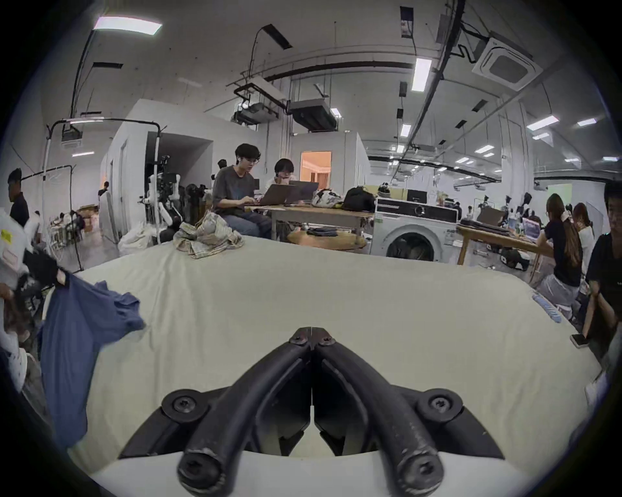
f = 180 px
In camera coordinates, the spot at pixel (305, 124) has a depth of 4.82 meters.
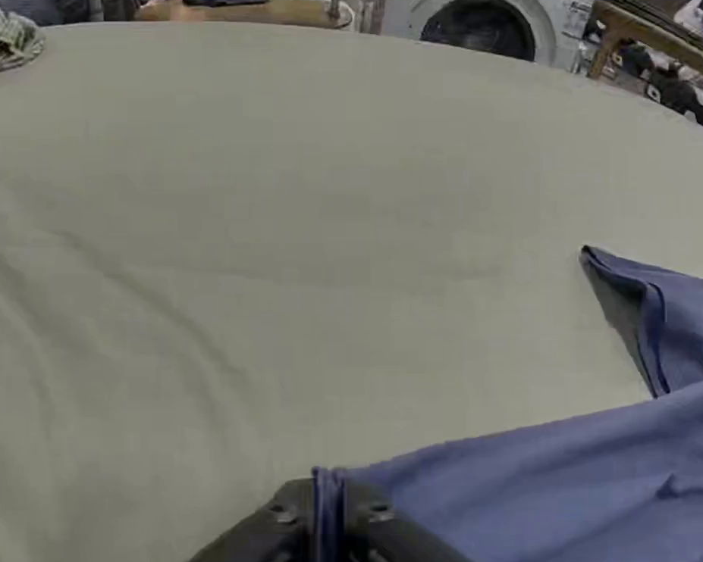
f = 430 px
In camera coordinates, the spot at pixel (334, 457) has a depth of 0.17 meters.
